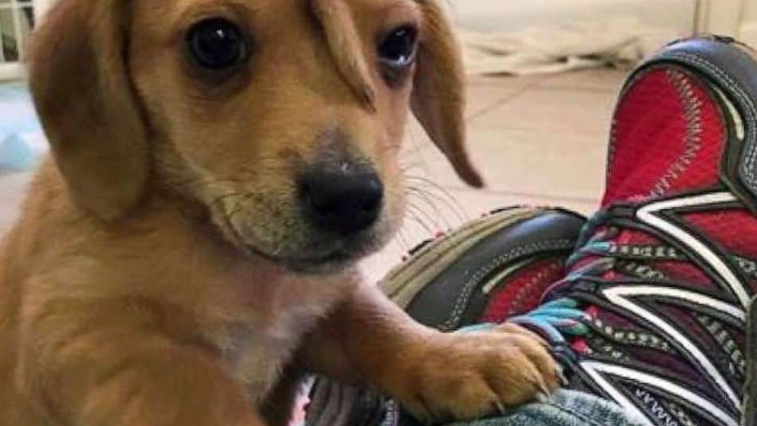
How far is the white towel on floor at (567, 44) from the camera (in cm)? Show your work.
Edges: (462, 55), (674, 38)
Physical size ≈ 21.5 cm
Size in pixels = √((674 − 462)² + (55 − 38)²) = 213 px
Focal length ≈ 1100 px
Depth = focal length × physical size ÷ size in pixels = 1100 × 21.5 ÷ 213 = 111.0 cm
